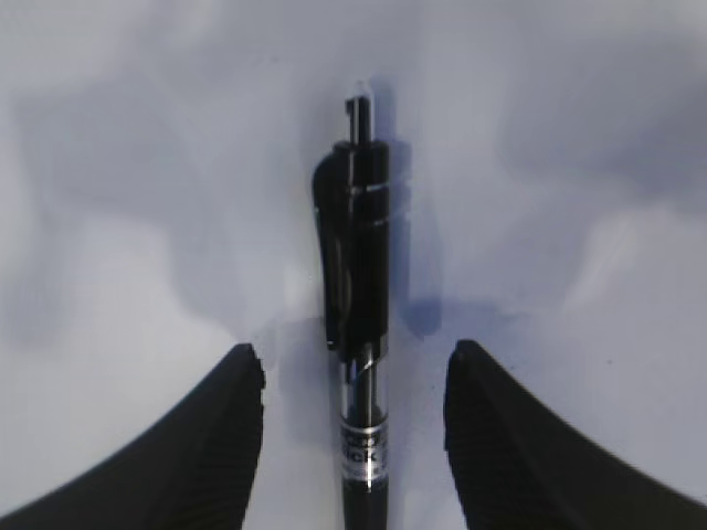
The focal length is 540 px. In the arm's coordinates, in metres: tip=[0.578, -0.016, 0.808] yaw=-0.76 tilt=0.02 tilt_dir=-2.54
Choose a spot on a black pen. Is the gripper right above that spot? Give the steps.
Black pen: at (359, 331)
Spot straight below the gripper: (350, 357)
Gap right in the picture ≈ 0.002 m
Gap up in the picture ≈ 0.006 m
Picture right, in the arm's axes = (cos(yaw), sin(yaw)) = (cos(-0.76), sin(-0.76)) = (0.725, -0.689)
Picture up, in the arm's axes = (-sin(yaw), cos(yaw)) = (0.689, 0.725)
Move = gap right * picture right + gap up * picture up = 0.002 * (0.725, -0.689) + 0.006 * (0.689, 0.725) = (0.006, 0.003) m
Goal = tip + move = (0.578, -0.016) + (0.006, 0.003) = (0.584, -0.013) m
Length of the move = sqrt(0.006^2 + 0.003^2) = 0.007 m
Lined up (within 0.02 m)? 0.007 < 0.02, so yes
